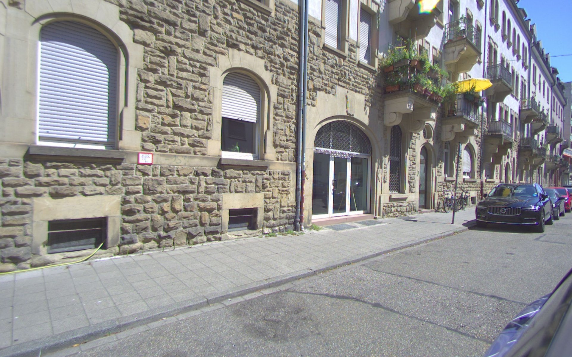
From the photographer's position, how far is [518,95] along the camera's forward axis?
25.7 meters

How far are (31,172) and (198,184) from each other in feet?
8.69

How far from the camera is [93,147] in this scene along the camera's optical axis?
190 inches

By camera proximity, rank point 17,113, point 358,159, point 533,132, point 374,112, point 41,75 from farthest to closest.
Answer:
point 533,132
point 358,159
point 374,112
point 41,75
point 17,113

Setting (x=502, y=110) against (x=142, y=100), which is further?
(x=502, y=110)

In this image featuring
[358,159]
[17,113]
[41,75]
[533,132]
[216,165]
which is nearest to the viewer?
[17,113]

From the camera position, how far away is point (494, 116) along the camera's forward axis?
21.6 meters

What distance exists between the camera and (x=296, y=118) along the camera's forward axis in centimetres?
804

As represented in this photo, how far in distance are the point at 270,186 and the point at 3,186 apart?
4871mm

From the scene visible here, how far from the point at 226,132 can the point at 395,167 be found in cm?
706

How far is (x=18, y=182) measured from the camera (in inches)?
168

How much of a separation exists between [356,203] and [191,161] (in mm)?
7799

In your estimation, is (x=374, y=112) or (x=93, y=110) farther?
(x=374, y=112)

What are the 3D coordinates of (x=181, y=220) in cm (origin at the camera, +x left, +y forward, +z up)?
(200, 588, -86)

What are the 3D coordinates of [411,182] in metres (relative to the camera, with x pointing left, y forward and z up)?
(-5.52, 12.65, -0.31)

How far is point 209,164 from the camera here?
6.28 meters

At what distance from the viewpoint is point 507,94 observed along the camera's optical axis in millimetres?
21295

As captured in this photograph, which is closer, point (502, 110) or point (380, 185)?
point (380, 185)

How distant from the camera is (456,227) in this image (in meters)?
10.1

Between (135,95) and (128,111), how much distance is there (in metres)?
0.31

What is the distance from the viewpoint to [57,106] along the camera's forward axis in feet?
15.6

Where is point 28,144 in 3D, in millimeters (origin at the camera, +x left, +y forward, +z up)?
(3738, 4350, 441)

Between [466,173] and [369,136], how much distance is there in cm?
1061
